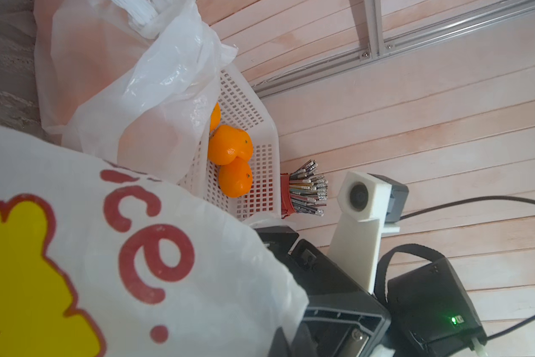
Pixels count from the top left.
The real-world width of the orange at pixel x=236, y=172 is close to 68 millimetres.
The orange at pixel x=236, y=172 and the bag at pixel x=120, y=47 are 316 millimetres apart.
Of the pair the bag at pixel x=120, y=47 and the white perforated basket, the one farther out is the white perforated basket.
The orange at pixel x=236, y=172 is at a depth of 556 millimetres.
